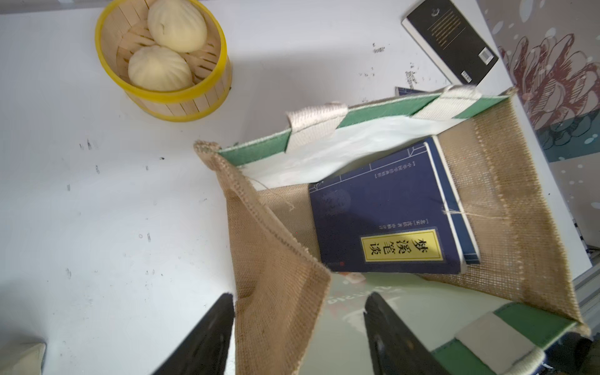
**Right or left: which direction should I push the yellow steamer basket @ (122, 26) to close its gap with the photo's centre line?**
right

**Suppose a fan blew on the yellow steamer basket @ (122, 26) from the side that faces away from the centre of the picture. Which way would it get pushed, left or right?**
right

